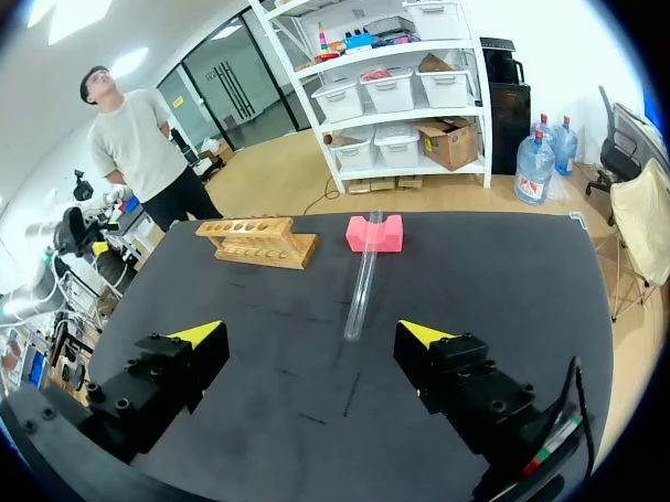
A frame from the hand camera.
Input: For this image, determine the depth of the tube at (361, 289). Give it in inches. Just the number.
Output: 12.4
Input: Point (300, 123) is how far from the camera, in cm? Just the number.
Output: 323.4
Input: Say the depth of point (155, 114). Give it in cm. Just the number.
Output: 77.0
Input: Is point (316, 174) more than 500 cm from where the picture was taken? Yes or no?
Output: No
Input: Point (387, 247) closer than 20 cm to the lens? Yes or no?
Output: No
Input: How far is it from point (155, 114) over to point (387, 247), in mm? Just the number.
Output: 1284
